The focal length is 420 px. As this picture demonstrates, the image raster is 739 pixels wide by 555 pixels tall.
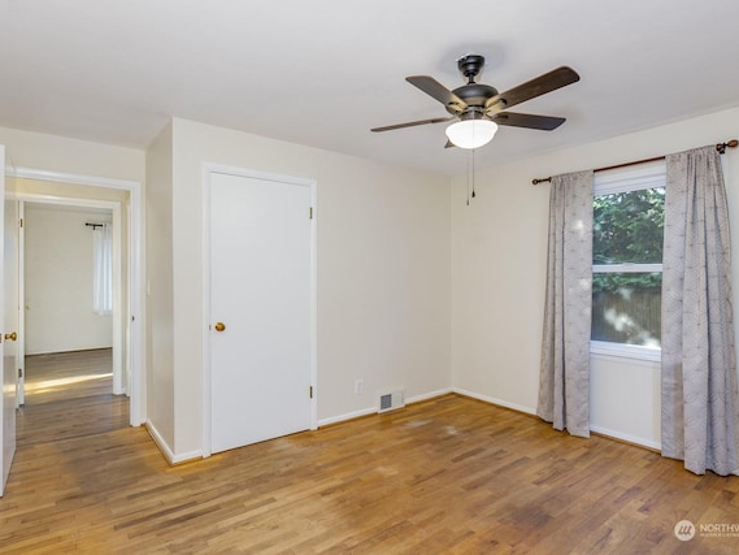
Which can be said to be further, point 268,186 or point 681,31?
point 268,186

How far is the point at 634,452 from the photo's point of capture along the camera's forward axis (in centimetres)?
310

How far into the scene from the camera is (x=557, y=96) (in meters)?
2.56

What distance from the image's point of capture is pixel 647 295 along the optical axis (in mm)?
3253

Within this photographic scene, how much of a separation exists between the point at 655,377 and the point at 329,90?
3084mm

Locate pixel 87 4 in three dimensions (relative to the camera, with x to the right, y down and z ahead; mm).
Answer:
(-1122, -1085, 1635)

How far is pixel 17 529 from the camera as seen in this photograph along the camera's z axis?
2101mm

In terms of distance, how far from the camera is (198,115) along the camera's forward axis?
2.79 meters

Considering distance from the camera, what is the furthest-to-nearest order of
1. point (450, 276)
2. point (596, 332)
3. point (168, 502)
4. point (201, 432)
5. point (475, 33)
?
point (450, 276) > point (596, 332) > point (201, 432) > point (168, 502) > point (475, 33)

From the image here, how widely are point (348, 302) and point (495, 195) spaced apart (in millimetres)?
1839

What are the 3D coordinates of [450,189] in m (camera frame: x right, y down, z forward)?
(0.89, -0.98, 4.64)

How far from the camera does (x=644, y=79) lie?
7.74 feet

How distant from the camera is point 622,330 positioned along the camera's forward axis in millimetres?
3395

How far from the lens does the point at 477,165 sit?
4.18 meters

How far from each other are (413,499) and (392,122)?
2447mm

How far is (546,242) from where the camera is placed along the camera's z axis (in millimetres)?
3790

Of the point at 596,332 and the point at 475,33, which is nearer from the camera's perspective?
the point at 475,33

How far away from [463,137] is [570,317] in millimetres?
2095

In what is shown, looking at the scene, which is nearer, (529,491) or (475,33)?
(475,33)

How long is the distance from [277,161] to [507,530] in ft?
9.51

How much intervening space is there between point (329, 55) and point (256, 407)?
98.8 inches

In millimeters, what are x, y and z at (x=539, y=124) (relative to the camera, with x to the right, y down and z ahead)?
(896, -809, 2220)

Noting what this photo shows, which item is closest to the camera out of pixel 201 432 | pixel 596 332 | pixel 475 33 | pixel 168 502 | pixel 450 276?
pixel 475 33
